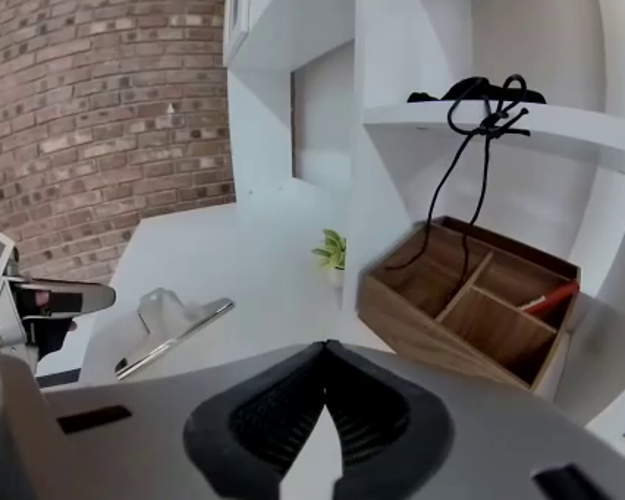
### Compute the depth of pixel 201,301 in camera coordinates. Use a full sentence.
The picture puts pixel 201,301 at a depth of 33.0cm.

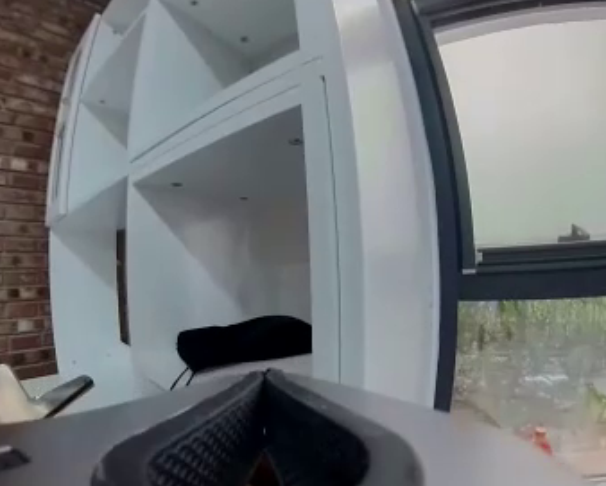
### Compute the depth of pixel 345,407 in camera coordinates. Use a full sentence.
The picture puts pixel 345,407 at a depth of 7.9cm.

